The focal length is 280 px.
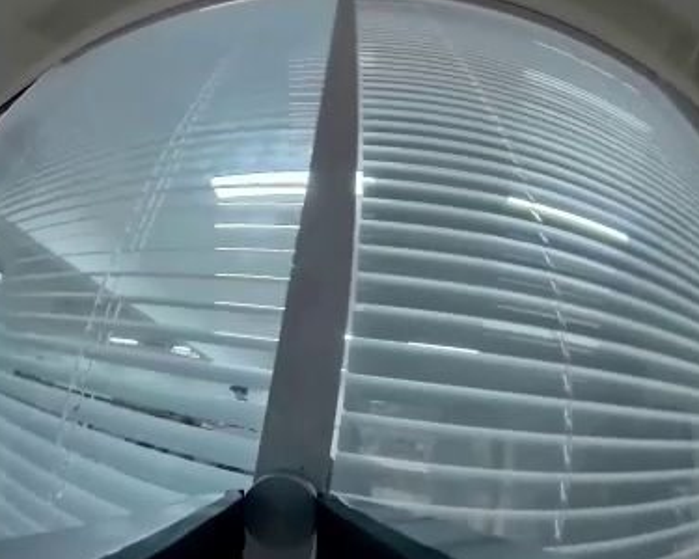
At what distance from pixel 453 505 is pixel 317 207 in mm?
187

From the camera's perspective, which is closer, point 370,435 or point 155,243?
point 370,435

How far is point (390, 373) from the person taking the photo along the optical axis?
14.8 centimetres

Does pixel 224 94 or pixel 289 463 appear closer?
pixel 289 463

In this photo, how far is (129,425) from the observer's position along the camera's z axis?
12.3cm

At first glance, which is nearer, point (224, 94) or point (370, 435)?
point (370, 435)

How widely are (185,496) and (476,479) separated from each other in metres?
0.160

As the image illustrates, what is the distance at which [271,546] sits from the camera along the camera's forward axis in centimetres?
7.6

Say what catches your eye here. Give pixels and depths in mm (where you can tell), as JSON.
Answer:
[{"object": "blinds", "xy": [573, 308]}, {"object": "small round knob", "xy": [280, 504], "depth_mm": 84}]

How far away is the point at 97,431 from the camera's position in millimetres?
118

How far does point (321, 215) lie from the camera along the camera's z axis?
0.181 meters

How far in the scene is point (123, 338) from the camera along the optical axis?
0.156 m

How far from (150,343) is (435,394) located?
18.4cm

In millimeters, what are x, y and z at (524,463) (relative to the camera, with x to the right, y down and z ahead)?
(101, 91, 127)

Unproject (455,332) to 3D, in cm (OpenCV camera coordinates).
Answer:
(6.2, 2.8, 16.2)

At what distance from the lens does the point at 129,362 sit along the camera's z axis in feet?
0.481

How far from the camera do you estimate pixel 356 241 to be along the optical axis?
173 mm

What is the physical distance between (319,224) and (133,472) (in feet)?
0.637
